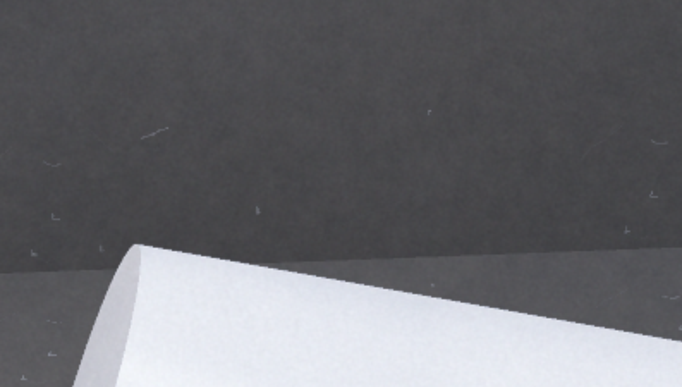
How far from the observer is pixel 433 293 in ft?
2.173

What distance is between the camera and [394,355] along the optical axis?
0.345 m

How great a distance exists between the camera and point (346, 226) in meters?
0.676

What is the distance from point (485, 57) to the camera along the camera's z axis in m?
0.652

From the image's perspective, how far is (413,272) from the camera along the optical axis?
0.674 meters

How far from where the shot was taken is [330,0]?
0.639 metres

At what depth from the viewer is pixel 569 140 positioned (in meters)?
0.667

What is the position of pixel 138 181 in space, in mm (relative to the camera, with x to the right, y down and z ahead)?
(-64, -4, 662)

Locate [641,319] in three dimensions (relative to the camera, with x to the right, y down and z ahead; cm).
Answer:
(9.3, 3.9, 64.8)

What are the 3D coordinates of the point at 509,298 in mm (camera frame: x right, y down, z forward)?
(53, 33, 659)

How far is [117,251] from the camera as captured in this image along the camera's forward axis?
0.674 m

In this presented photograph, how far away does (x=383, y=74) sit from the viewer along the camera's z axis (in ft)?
2.138
